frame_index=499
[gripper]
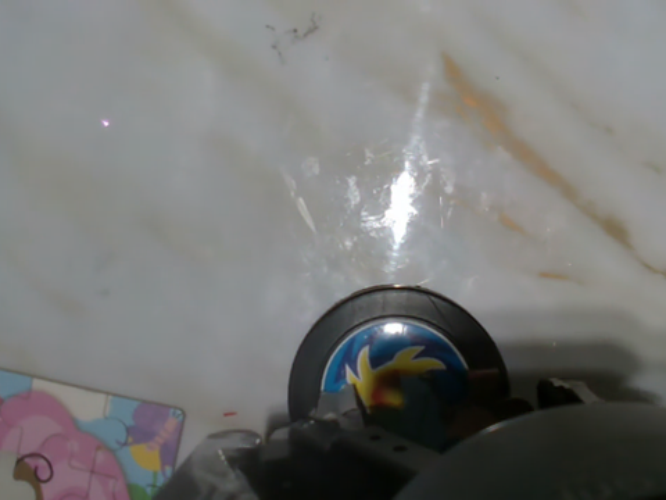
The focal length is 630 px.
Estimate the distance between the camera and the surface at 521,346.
229 mm
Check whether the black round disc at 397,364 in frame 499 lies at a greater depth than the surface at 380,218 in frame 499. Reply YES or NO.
NO
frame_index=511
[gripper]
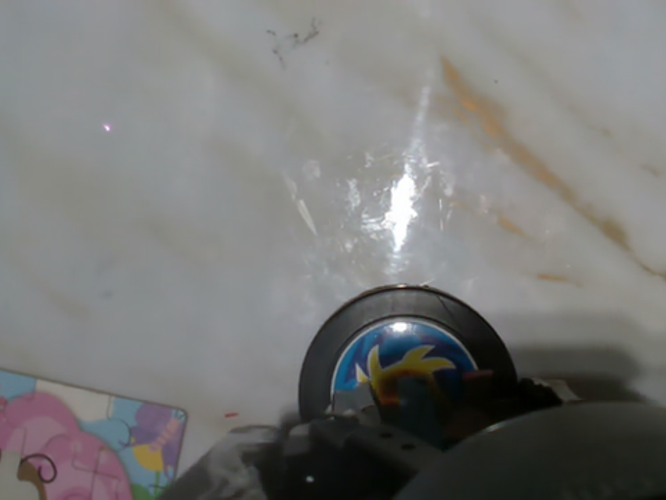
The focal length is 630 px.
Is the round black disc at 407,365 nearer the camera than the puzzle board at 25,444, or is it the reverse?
the round black disc
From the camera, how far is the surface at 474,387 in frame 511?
199 mm
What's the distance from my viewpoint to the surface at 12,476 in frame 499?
243 mm
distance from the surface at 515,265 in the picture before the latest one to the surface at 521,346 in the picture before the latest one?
29 mm
